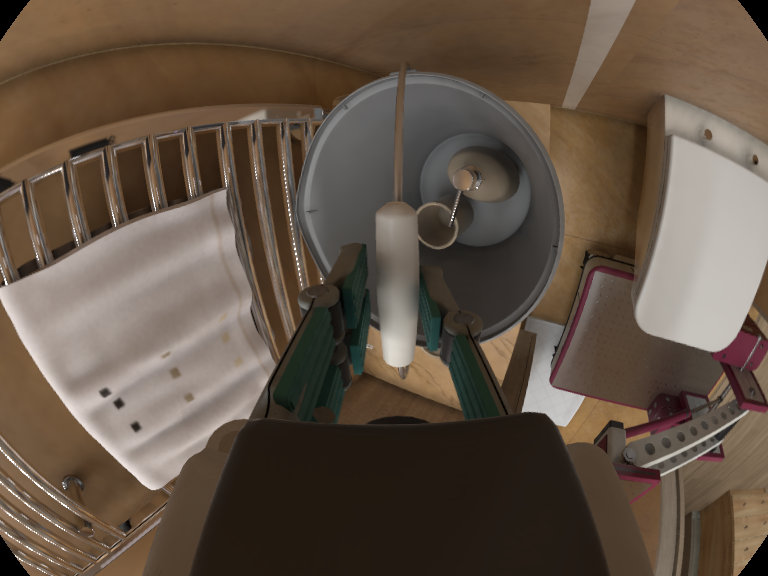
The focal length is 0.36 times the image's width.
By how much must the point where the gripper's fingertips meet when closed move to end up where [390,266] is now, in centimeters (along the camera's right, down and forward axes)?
(-0.1, -1.4, -1.5)

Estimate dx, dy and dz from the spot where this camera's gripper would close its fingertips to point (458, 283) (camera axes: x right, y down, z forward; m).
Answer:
(0.103, -0.011, 0.254)

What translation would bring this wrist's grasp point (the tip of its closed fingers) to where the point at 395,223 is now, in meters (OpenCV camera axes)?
(0.000, -0.031, -0.024)

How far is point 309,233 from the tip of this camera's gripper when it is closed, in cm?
23.5

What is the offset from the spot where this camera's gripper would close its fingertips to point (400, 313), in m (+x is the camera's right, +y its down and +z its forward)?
(0.003, 0.007, -0.004)

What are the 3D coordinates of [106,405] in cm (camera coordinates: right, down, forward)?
(-29.2, 12.4, 16.3)

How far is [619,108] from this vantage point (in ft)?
1.521

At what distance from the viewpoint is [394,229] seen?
0.361ft

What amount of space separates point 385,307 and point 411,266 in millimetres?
24

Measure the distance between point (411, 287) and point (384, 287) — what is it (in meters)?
0.012

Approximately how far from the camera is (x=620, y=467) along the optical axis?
0.273m

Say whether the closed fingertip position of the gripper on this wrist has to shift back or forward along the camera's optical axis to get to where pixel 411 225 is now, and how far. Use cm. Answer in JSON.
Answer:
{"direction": "back", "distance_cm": 2.1}

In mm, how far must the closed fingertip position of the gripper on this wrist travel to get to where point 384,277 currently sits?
15

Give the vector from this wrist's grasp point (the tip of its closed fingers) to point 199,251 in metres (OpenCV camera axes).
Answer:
(-0.199, -0.043, 0.111)

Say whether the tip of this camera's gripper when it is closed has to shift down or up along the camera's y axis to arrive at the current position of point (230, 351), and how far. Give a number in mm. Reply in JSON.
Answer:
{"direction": "down", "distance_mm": 74}

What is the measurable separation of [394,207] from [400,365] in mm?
84

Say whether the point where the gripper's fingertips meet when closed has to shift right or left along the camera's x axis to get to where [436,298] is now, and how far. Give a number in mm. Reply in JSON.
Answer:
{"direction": "right", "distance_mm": 17}

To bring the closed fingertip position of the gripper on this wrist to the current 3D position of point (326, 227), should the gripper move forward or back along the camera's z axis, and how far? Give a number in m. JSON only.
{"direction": "forward", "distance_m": 0.208}

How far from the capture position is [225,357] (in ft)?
0.966

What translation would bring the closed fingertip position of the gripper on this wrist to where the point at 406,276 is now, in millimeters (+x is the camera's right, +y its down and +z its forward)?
(6, -10, -13)
